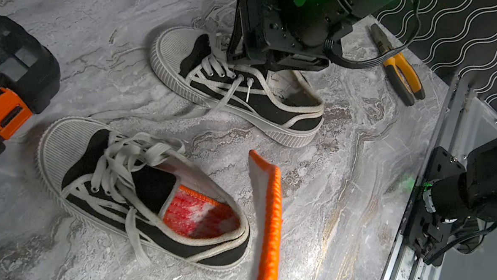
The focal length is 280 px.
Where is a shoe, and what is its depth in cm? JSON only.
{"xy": [128, 184], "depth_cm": 27.0}
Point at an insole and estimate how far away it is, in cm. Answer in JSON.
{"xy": [198, 218], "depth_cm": 30.0}
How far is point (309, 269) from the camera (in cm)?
37.7
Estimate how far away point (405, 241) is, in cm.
44.0
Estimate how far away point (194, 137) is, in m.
0.375
